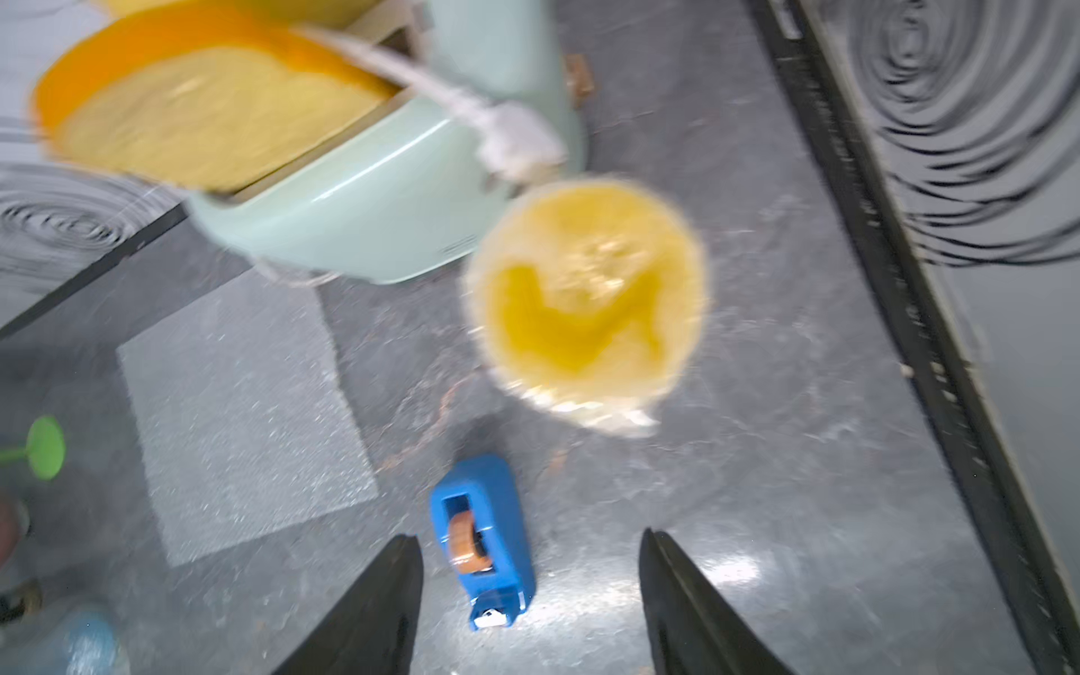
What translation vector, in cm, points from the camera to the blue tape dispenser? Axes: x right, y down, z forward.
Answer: (-3.9, 13.2, 29.2)
